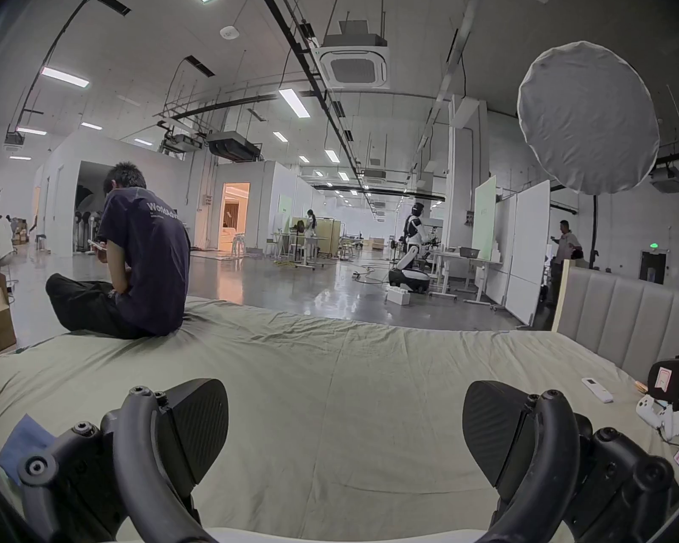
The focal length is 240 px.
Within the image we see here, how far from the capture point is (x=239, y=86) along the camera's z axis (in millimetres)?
4630

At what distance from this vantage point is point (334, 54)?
7.632ft

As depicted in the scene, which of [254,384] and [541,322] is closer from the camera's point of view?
[254,384]

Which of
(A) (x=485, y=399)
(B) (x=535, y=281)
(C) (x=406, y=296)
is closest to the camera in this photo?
(A) (x=485, y=399)

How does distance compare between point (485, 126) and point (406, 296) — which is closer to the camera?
point (406, 296)

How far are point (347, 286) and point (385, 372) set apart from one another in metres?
3.524

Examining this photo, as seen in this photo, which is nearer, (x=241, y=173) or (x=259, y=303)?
(x=259, y=303)

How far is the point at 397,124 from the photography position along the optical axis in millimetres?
6124

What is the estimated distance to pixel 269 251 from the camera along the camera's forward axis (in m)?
6.850

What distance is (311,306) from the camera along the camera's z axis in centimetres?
298.0

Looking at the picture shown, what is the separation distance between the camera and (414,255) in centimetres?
403.3

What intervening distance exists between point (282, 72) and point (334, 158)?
3.429m

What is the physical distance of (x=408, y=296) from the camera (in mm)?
3210

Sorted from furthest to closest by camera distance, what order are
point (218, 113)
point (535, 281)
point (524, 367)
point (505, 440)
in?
point (218, 113) → point (535, 281) → point (524, 367) → point (505, 440)

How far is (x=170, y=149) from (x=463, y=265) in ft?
28.704

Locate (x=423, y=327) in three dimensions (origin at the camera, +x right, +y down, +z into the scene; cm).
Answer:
(87.8, 59.0, 239.5)

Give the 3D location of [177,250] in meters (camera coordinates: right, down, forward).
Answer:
(-0.563, -0.070, 0.719)

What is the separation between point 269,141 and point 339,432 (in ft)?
26.878

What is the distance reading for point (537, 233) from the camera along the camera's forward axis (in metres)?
2.258

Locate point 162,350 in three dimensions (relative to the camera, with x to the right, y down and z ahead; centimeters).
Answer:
(-51.9, 23.2, 56.4)

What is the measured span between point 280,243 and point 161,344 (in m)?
6.256

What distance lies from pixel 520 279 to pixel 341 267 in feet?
13.464

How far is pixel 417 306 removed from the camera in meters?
3.188
